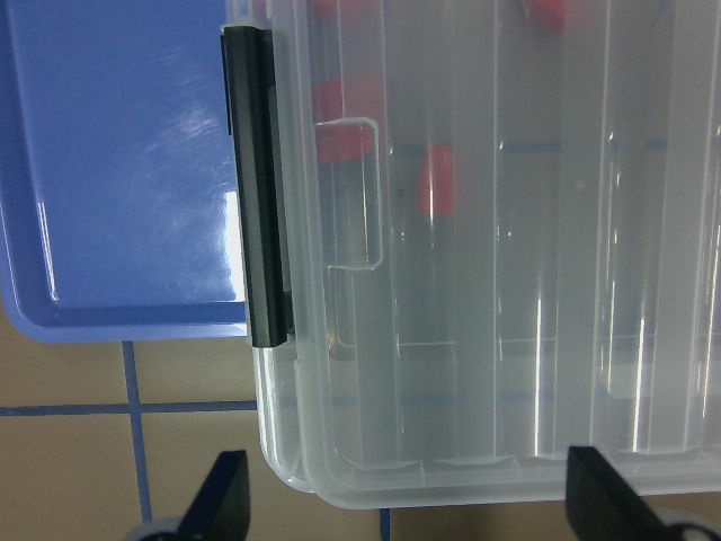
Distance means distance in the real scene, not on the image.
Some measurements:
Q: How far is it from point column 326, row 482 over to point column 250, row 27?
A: About 25.9 cm
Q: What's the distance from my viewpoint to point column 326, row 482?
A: About 31.6 cm
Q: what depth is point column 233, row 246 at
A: About 48.3 cm
